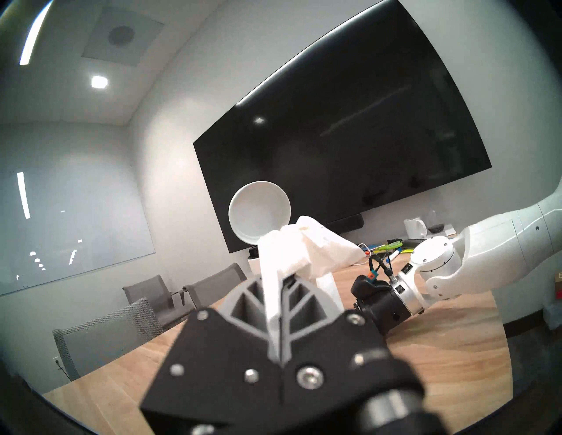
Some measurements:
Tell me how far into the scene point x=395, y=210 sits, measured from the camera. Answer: approximately 1085 mm
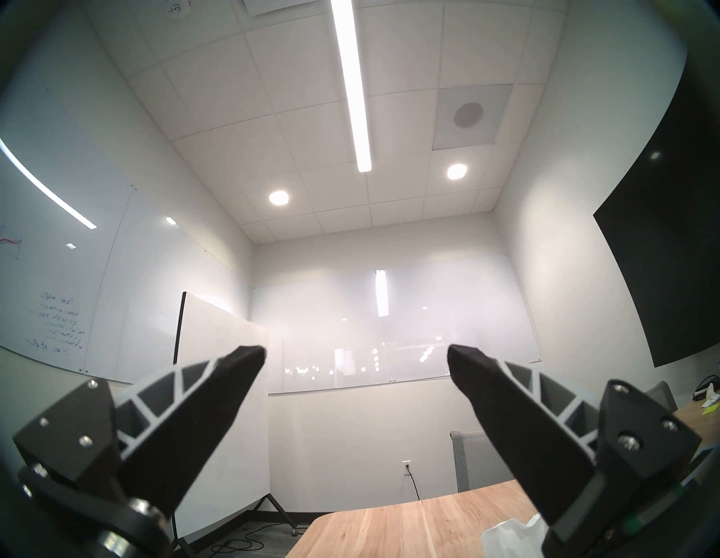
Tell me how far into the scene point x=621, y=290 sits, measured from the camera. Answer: approximately 1446 mm
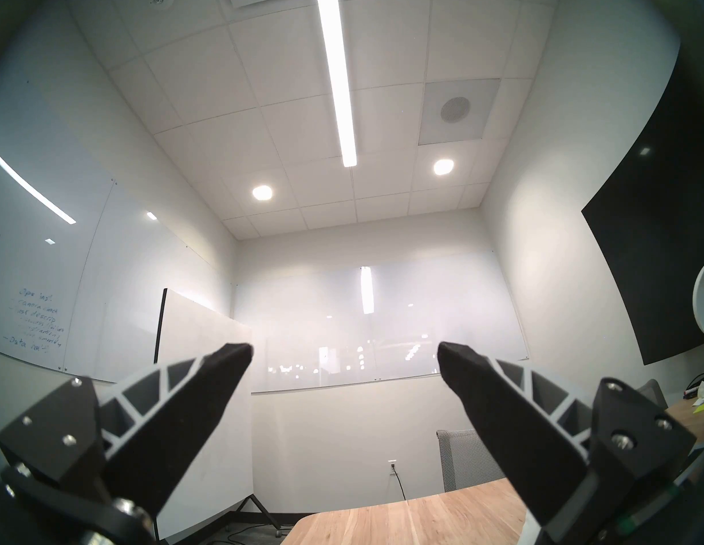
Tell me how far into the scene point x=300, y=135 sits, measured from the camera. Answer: approximately 2209 mm
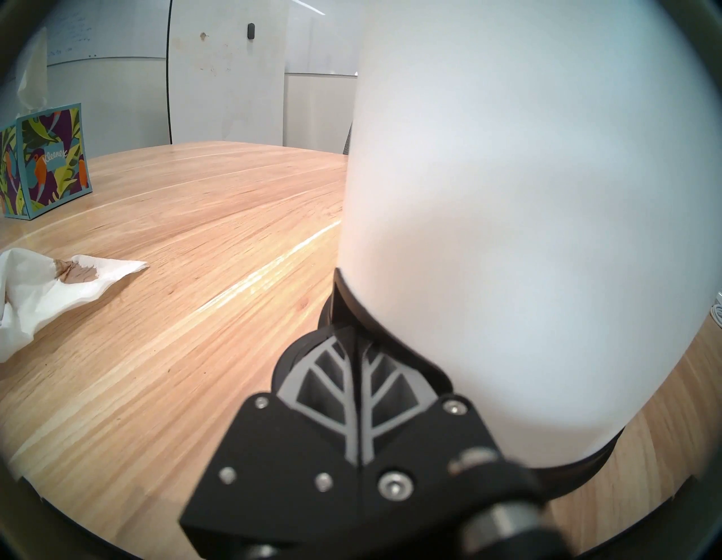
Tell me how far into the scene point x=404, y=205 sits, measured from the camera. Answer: approximately 80 mm
